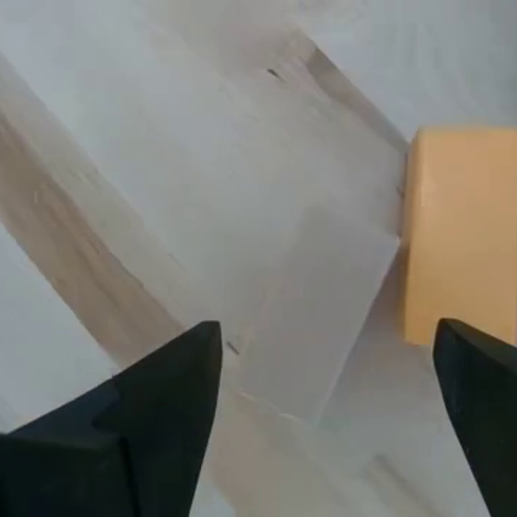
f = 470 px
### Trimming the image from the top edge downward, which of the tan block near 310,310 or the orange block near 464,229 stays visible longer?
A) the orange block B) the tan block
B

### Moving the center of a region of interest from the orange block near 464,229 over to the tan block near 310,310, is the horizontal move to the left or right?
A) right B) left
B

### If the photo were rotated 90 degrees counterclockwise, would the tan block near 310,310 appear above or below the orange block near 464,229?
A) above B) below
B

